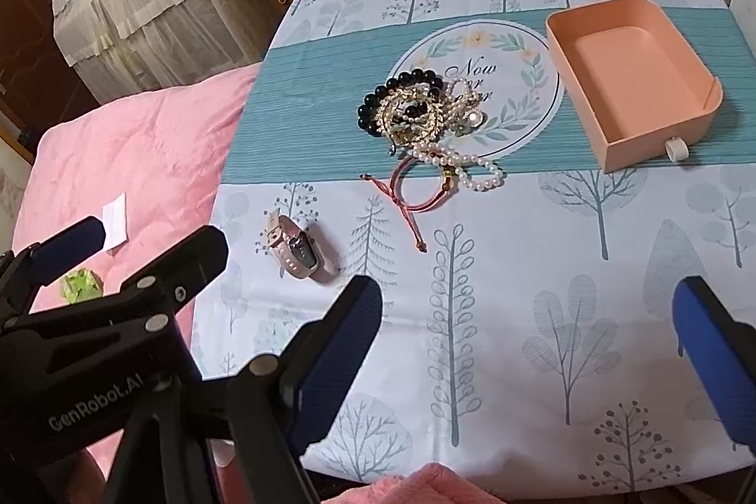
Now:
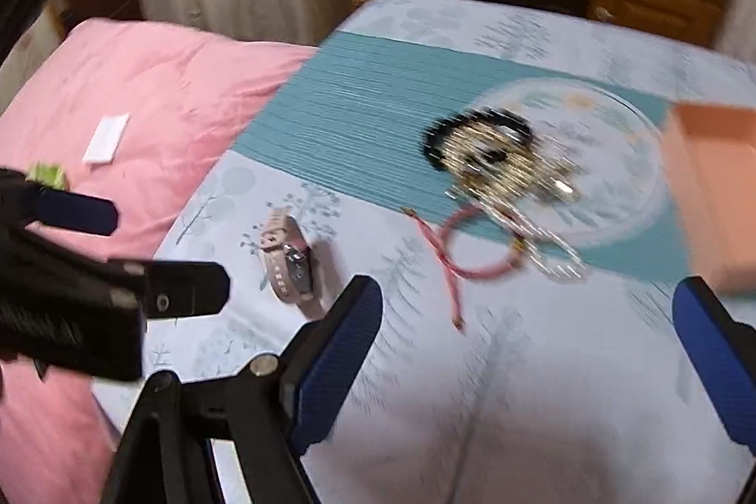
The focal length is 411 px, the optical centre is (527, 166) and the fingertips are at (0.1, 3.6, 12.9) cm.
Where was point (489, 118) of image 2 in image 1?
[403, 81]
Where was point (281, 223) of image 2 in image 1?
[277, 222]
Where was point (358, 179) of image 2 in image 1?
[323, 165]
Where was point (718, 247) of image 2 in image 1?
[606, 131]
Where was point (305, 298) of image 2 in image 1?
[313, 270]
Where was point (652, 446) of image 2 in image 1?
[590, 302]
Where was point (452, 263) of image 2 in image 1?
[405, 204]
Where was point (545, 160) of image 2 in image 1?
[455, 99]
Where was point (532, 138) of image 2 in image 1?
[441, 84]
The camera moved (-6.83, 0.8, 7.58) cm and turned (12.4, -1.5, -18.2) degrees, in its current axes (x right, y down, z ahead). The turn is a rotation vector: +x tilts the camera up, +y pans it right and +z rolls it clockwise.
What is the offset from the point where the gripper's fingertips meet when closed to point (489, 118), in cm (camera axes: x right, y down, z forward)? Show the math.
In image 1: (403, 81)
Lens distortion: too large to triangulate
Estimated depth ≈ 38.4 cm
Right of the camera = (x − centre x) × depth / focal length = (489 − 527) × 38.4 / 411 = -3.6 cm
Down from the camera = (y − centre y) × depth / focal length = (118 − 166) × 38.4 / 411 = -4.5 cm
Offset = (right, down, depth) − fingertips = (-3.6, -4.5, 38.4) − (0.1, 3.6, 12.9) = (-3.7, -8.1, 25.5) cm
If I closed now, would that point be between the fingertips? no
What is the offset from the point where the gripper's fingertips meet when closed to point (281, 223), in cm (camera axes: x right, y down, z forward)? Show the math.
In image 1: (277, 222)
Lens distortion: too large to triangulate
Estimated depth ≈ 23.9 cm
Right of the camera ≈ -16.6 cm
Down from the camera ≈ 3.8 cm
Offset = (right, down, depth) − fingertips = (-16.6, 3.8, 23.9) − (0.1, 3.6, 12.9) = (-16.7, 0.2, 11.0) cm
If I closed now, would that point be between the fingertips? no
